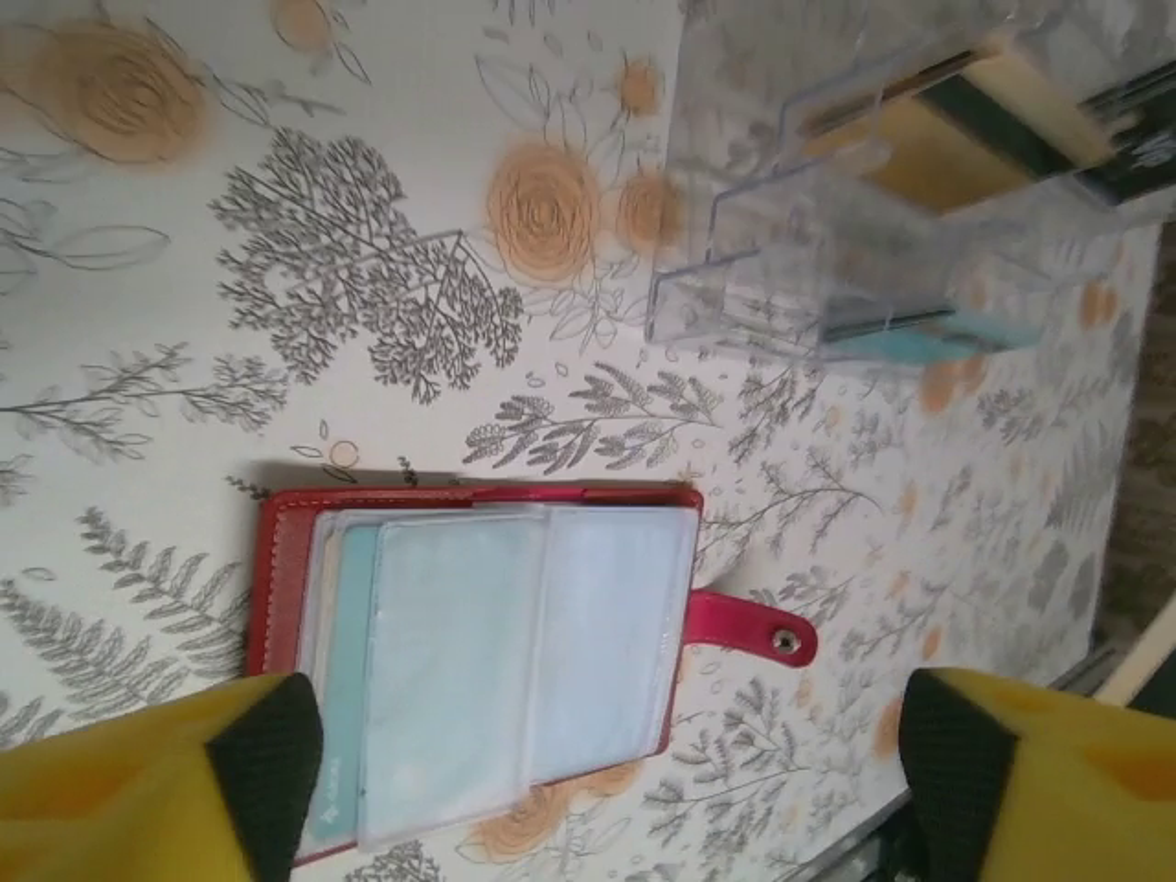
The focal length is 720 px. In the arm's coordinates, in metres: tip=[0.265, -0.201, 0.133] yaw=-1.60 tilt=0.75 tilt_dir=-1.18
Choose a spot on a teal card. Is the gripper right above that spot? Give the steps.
Teal card: pixel (919, 337)
Going straight down, the gripper lands at: (322, 529)
Offset right in the picture ≈ 0.232 m
Offset up in the picture ≈ 0.041 m
Picture right, in the arm's axes = (cos(yaw), sin(yaw)) = (cos(-1.60), sin(-1.60)) = (-0.029, -1.000)
Picture up, in the arm's axes = (-sin(yaw), cos(yaw)) = (1.000, -0.029)
Move = offset right × picture right + offset up × picture up = 0.232 × (-0.029, -1.000) + 0.041 × (1.000, -0.029) = (0.034, -0.233) m
New position = tip + move = (0.265, -0.201) + (0.034, -0.233) = (0.299, -0.434) m
Distance to move = √(0.034² + (-0.233)²) = 0.235 m
Lined up (within 0.02 m)? 0.235 ≥ 0.02, so no
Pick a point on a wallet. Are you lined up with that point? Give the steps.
Wallet: pixel (478, 662)
Going straight down, the gripper lands at: (322, 529)
Offset right in the picture ≈ 0.041 m
Offset up in the picture ≈ -0.049 m
Picture right, in the arm's axes = (cos(yaw), sin(yaw)) = (cos(-1.60), sin(-1.60)) = (-0.029, -1.000)
Picture up, in the arm's axes = (-sin(yaw), cos(yaw)) = (1.000, -0.029)
Move = offset right × picture right + offset up × picture up = 0.041 × (-0.029, -1.000) + (-0.049) × (1.000, -0.029) = (-0.050, -0.040) m
New position = tip + move = (0.265, -0.201) + (-0.050, -0.040) = (0.215, -0.241) m
Distance to move = √((-0.050)² + (-0.040)²) = 0.064 m
Lined up (within 0.02 m)? 0.064 ≥ 0.02, so no
